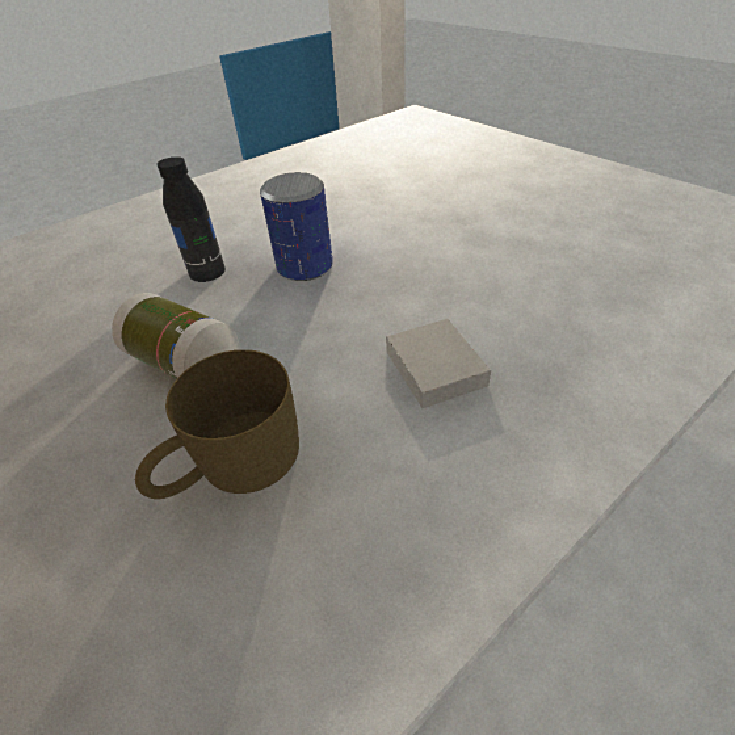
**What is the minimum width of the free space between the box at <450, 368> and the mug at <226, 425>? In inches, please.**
4.4 inches

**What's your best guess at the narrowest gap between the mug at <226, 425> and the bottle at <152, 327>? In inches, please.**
0.2 inches

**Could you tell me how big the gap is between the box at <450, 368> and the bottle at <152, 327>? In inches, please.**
5.1 inches

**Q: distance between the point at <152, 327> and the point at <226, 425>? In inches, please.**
4.6 inches

